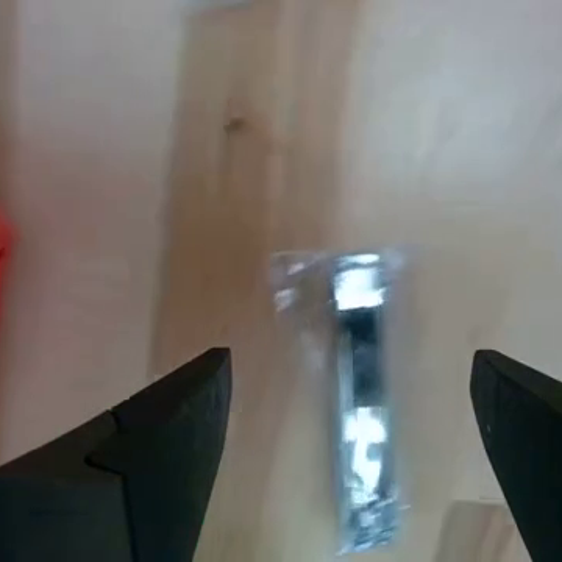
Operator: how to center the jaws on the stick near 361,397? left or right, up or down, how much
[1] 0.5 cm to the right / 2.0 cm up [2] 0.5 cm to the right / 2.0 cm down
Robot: [2] 0.5 cm to the right / 2.0 cm down
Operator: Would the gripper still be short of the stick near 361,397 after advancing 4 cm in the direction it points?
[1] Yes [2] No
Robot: [2] No
